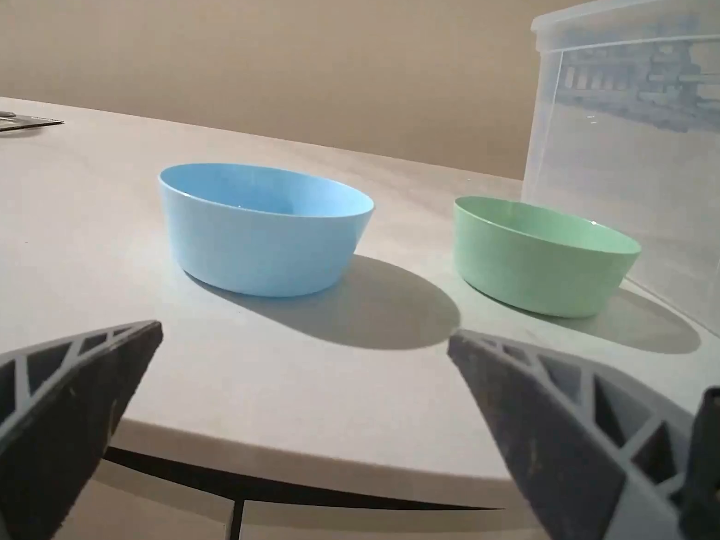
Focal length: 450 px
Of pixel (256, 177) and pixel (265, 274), pixel (256, 177) is higher.
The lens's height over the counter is 99 mm.
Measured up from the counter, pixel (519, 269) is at 26 mm.
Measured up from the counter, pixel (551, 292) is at 18 mm.
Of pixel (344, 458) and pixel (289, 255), pixel (289, 255) is higher.
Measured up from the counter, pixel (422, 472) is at 0 mm.
